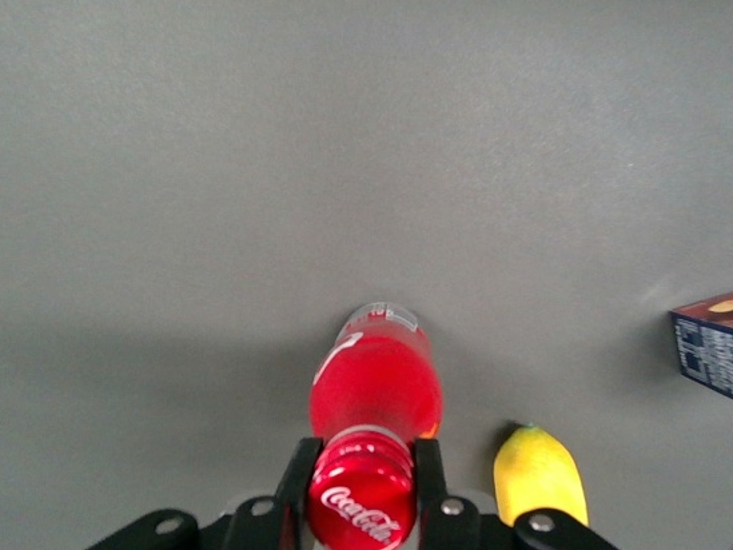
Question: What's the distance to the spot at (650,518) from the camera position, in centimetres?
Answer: 32.3 cm.

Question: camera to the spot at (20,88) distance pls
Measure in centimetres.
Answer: 31.2 cm.

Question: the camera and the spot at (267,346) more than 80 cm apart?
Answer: No.

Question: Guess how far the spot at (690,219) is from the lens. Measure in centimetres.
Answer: 30.8 cm.

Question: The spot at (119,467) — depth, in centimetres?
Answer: 32.8 cm.

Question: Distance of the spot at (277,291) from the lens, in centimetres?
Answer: 31.7 cm.

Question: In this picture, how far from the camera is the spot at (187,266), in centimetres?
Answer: 31.7 cm.

